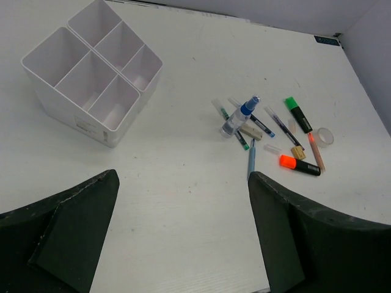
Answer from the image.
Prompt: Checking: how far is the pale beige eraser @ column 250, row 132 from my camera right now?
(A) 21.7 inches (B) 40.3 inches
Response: A

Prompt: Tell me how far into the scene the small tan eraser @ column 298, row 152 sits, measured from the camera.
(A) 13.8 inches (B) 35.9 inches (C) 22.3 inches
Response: C

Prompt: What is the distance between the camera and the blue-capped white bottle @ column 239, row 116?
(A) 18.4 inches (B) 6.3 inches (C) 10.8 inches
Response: A

